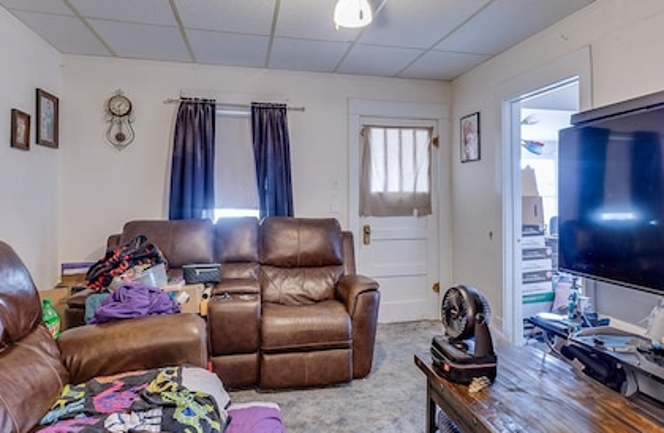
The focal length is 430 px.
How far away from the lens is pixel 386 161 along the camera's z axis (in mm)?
4274

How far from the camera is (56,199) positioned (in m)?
3.73

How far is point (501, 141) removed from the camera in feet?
11.1

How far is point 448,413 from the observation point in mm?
1804

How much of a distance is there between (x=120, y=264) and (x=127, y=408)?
1.48 metres

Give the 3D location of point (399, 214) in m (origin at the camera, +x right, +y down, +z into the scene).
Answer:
(0.70, -0.03, 4.31)

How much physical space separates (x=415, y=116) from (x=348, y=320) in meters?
2.34

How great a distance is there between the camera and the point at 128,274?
9.32 ft

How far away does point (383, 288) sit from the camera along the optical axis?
4.33 meters

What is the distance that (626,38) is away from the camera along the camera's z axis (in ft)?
7.41

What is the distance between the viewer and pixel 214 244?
3.48 meters

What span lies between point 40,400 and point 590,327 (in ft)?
8.41

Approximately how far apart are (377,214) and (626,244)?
2.47 metres

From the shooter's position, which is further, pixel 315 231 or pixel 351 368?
pixel 315 231

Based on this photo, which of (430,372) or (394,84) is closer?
(430,372)

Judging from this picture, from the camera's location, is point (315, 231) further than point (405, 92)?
No

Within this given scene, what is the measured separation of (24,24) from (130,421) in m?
2.94

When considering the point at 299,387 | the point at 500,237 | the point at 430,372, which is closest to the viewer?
the point at 430,372

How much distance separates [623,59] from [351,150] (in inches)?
95.1

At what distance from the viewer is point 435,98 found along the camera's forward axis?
14.3ft

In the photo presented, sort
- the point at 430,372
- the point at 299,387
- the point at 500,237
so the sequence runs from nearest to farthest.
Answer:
the point at 430,372 < the point at 299,387 < the point at 500,237

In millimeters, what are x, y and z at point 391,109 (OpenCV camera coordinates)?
(617, -1084, 4257)

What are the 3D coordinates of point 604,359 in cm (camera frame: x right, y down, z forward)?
(129, 67, 194)
